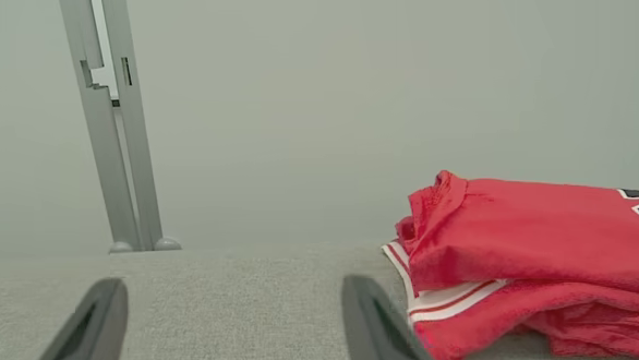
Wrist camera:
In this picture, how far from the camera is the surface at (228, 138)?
0.732 m
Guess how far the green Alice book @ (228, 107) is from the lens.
Not in frame
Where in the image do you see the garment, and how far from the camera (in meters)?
(597, 275), 0.311 m
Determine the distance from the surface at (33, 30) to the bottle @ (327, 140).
No bottle visible
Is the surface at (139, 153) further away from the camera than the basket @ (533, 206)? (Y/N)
Not visible
